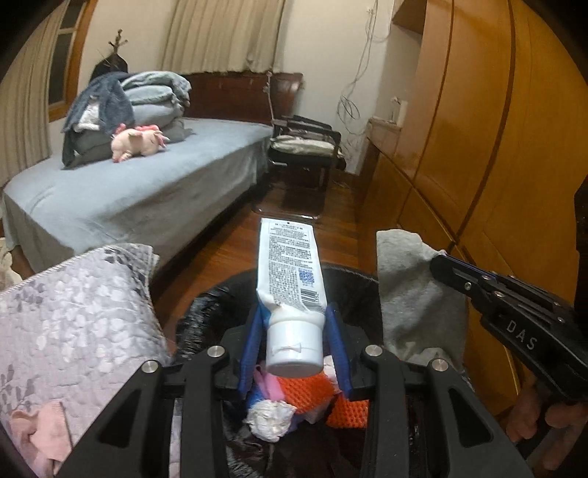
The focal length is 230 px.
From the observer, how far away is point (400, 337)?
0.167 meters

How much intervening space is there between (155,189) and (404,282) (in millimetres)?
769

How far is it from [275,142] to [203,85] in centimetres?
150.5

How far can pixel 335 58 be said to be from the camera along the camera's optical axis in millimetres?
1545

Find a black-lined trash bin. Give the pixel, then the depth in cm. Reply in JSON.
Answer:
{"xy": [206, 309], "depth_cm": 22.7}

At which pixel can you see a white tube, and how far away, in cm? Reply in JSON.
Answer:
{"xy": [289, 272], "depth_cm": 14.4}

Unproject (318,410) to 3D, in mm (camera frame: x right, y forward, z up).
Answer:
(36, 273, -239)

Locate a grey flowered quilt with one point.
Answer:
[74,331]

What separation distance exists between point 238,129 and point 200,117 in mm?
853

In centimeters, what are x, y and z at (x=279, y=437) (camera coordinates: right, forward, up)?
(-2.0, 22.4, -24.9)

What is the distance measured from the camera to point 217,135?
4.247 feet

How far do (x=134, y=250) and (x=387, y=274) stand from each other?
42.9cm

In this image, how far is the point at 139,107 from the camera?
0.844 m

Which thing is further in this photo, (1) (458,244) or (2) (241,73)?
(2) (241,73)

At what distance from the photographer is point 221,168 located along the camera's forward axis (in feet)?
3.439

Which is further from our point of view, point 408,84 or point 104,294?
point 408,84

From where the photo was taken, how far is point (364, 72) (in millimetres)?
1579

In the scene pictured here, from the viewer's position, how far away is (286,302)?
118mm

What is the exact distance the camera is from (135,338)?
0.669 ft

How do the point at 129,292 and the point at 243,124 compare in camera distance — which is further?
the point at 243,124

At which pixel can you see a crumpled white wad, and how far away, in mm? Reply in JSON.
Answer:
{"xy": [268, 423], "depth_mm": 226}
